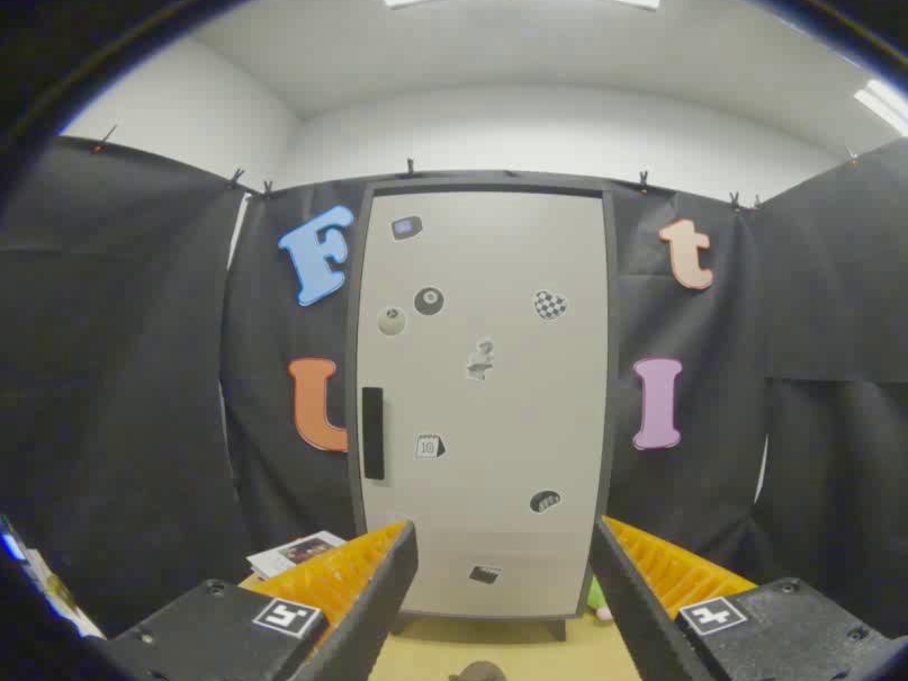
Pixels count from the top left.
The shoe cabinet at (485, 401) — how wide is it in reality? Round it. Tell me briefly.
It's about 38 centimetres across.
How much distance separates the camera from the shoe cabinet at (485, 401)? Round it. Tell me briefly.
Approximately 50 centimetres.
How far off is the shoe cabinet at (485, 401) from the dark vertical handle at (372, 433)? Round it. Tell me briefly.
roughly 17 centimetres
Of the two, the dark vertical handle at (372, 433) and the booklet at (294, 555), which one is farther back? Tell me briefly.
It's the booklet.
